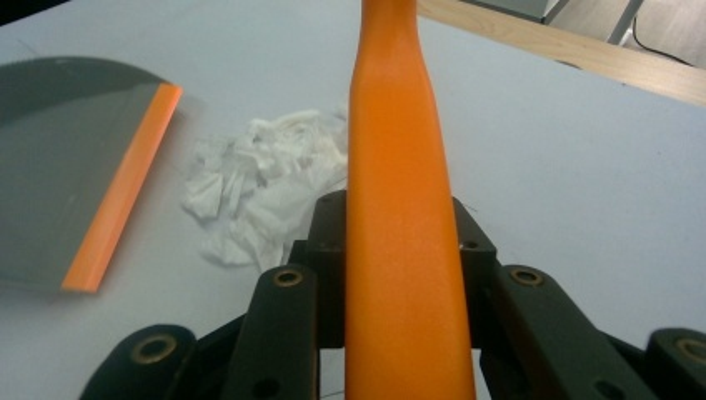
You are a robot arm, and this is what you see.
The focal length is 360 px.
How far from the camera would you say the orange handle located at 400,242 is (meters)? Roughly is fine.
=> 0.08 meters
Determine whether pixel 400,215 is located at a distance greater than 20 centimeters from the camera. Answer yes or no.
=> No
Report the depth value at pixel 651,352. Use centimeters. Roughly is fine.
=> 6 centimeters
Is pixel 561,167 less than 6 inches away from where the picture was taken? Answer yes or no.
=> No
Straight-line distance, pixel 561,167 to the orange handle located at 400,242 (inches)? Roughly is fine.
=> 9 inches
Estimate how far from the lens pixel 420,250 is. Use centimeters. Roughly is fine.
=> 7 centimeters
